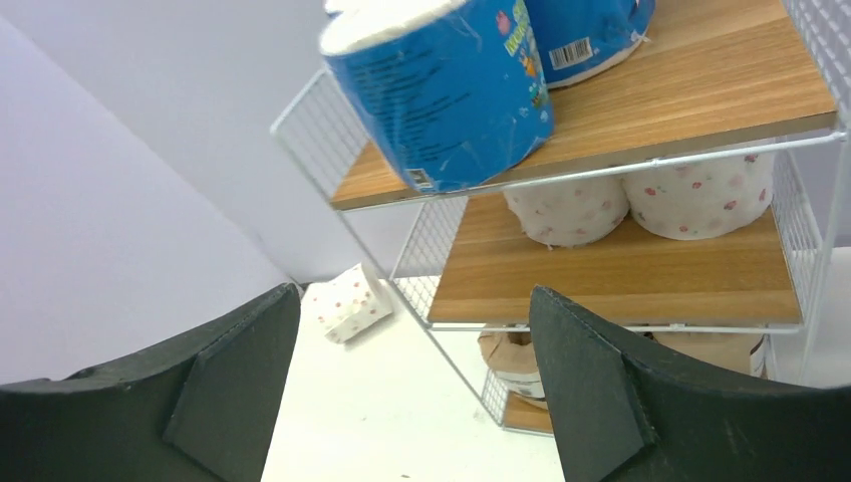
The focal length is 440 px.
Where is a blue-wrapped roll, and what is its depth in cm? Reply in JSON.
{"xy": [433, 60], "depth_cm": 20.7}
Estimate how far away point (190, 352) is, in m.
0.085
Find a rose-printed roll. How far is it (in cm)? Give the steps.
Location: (568, 211)
Endpoints: (520, 220), (628, 206)
Span in the image = sqrt((628 - 520)**2 + (220 - 206)**2) = 109 px
Real span ~ 9.6 cm
Distance from the camera = focal length * real span / span in the image = 440 * 9.6 / 109 = 38.8 cm
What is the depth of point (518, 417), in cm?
56.8
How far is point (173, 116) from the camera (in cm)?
72.0
